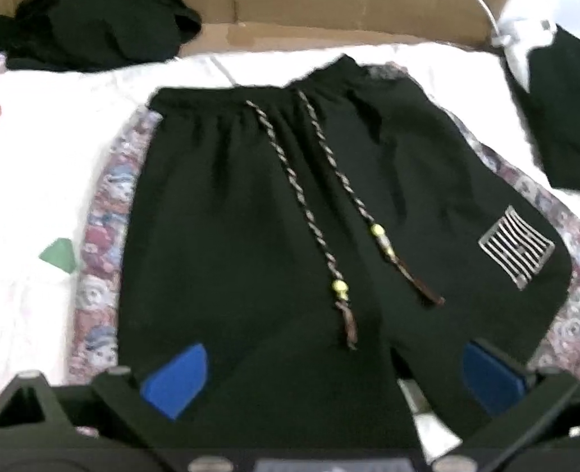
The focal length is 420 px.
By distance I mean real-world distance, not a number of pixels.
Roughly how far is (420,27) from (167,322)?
23.39 inches

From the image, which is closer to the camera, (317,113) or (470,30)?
(317,113)

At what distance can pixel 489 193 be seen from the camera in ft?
1.483

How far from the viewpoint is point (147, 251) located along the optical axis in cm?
40.2

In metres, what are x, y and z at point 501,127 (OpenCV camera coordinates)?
(0.302, -0.160, 0.531)

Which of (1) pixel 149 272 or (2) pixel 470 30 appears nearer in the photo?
(1) pixel 149 272

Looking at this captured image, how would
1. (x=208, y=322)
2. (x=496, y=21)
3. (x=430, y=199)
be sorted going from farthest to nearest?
(x=496, y=21) > (x=430, y=199) > (x=208, y=322)

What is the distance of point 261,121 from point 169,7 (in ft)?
0.964

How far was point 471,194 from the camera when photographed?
444mm

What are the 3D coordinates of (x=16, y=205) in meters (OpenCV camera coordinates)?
(-0.335, -0.038, 0.425)

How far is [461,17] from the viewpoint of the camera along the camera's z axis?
57.7cm

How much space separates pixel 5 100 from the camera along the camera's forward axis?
17.73 inches

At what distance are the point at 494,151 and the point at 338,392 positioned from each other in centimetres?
36.0

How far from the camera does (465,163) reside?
0.458m

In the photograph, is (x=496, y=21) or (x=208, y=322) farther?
(x=496, y=21)

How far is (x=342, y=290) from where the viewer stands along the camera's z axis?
1.279ft

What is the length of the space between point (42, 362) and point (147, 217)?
189mm

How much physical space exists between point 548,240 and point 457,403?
23.7 cm

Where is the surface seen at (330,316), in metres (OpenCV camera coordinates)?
(0.037, 0.075, 0.382)

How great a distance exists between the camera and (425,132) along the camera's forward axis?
477mm

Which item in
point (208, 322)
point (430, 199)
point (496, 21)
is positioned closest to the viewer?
point (208, 322)

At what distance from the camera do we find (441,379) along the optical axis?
1.167 feet

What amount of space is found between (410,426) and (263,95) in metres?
0.399
